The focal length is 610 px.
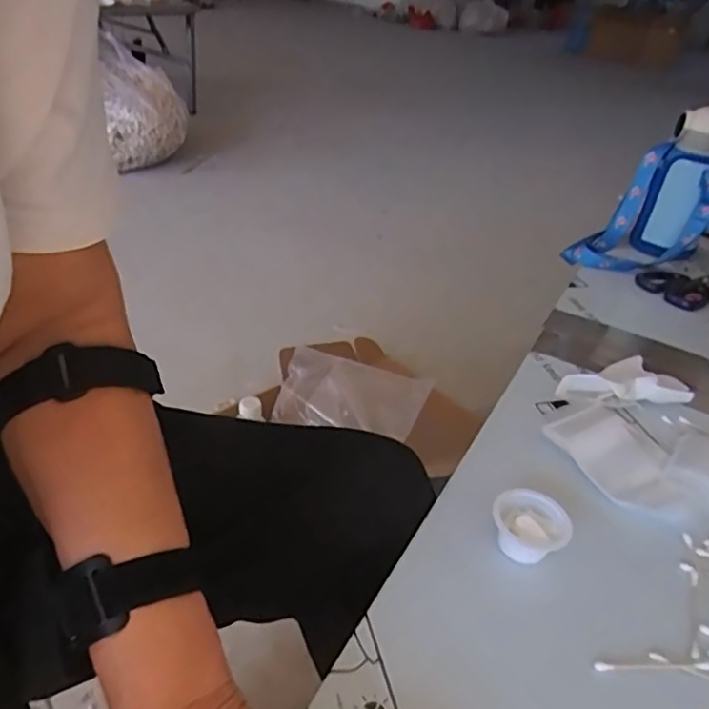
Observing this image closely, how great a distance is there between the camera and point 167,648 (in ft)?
0.904

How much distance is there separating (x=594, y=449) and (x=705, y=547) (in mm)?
106

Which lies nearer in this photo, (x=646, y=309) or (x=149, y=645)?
(x=149, y=645)

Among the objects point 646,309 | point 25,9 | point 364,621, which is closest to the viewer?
point 25,9

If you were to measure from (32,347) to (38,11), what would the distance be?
158 mm

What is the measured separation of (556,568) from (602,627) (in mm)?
49

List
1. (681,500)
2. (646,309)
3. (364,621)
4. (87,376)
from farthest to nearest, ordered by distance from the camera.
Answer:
(646,309) → (681,500) → (364,621) → (87,376)

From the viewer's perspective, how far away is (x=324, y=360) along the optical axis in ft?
3.805

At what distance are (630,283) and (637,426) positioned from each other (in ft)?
1.105

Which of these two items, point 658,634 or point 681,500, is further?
point 681,500

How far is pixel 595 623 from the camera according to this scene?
394 mm

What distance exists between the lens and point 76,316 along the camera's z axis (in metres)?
0.303

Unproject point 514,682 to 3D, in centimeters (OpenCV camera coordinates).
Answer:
(9.5, 19.5, 36.3)

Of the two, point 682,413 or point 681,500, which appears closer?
point 681,500

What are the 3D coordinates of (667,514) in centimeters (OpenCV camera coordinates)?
(24.5, 12.5, 47.7)

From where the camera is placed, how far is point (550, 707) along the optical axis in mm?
355

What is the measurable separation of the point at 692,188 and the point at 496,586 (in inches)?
28.97

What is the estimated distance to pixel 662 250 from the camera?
2.976ft

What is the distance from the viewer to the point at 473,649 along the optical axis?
37.7cm

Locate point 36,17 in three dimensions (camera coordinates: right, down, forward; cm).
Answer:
(-10.0, -10.6, 19.3)

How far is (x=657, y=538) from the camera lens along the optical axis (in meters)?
0.460

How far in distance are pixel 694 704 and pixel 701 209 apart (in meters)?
0.726

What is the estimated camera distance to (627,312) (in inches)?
31.64
